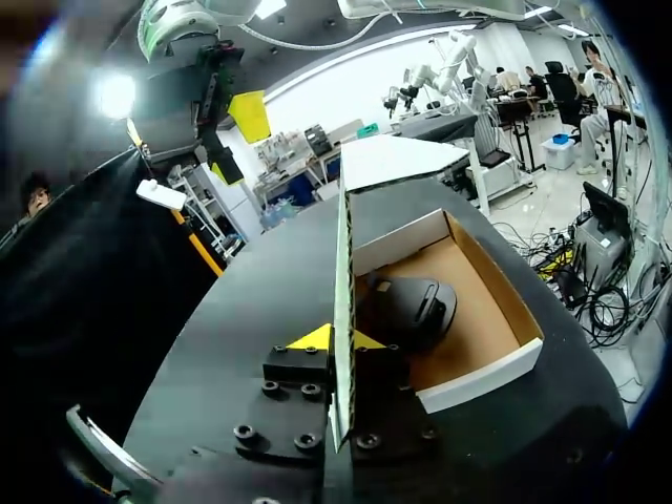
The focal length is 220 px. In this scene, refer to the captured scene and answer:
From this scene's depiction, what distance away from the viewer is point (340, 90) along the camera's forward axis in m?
3.844

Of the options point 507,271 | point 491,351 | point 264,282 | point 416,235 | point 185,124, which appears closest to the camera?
point 491,351

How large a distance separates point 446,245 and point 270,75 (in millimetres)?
5073

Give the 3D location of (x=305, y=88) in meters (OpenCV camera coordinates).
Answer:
(-0.703, -3.394, 3.852)

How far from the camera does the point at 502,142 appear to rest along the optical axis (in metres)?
1.436

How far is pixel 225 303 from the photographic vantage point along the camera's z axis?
0.443 m

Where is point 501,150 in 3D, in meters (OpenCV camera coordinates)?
(1.390, -0.818, 1.376)

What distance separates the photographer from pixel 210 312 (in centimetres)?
44.9

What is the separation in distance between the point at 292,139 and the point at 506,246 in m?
5.059

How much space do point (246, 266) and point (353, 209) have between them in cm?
33.9

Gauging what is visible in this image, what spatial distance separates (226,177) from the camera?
207 mm

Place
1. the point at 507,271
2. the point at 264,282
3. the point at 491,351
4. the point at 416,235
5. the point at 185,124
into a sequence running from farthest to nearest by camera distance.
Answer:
the point at 185,124 → the point at 264,282 → the point at 416,235 → the point at 507,271 → the point at 491,351

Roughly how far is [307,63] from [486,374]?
5.121 m

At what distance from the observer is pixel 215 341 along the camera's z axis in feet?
1.072

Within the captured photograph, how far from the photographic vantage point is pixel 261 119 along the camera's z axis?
137 millimetres

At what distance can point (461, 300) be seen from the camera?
17.5 centimetres

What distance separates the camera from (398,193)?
471mm

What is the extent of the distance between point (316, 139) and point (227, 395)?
4.552 m

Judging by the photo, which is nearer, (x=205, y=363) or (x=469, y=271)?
(x=469, y=271)

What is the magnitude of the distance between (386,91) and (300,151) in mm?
2329

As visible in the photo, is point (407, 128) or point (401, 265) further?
point (407, 128)

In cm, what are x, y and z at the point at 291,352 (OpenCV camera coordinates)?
(-1.9, 4.2, 8.1)

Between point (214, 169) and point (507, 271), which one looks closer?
point (507, 271)
